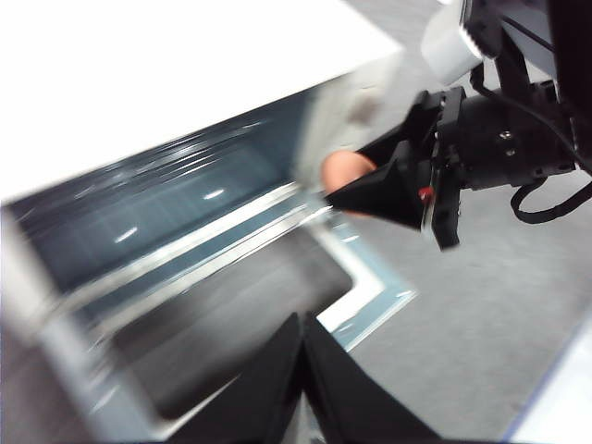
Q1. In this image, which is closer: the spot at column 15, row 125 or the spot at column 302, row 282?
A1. spot at column 15, row 125

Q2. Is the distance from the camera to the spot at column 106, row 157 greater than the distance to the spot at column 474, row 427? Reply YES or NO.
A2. NO

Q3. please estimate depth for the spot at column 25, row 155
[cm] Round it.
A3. 23

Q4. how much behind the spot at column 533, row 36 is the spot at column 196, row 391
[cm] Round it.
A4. 14

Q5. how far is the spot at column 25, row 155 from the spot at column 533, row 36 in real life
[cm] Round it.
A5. 28

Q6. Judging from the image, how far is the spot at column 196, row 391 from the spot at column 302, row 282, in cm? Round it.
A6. 15

